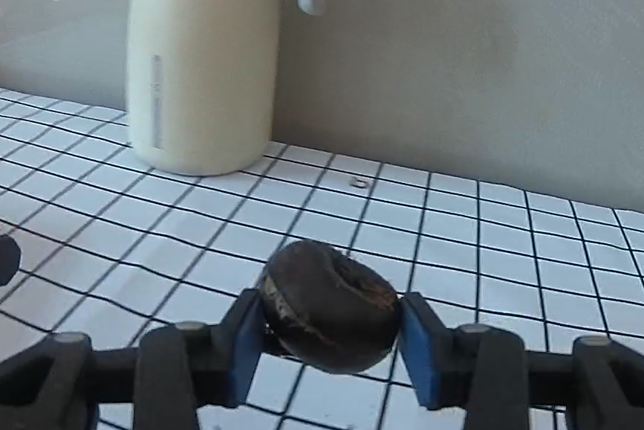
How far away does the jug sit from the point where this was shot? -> Around 413 millimetres.
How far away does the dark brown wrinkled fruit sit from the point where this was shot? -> Around 126 millimetres.
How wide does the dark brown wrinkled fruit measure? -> Around 36 millimetres.
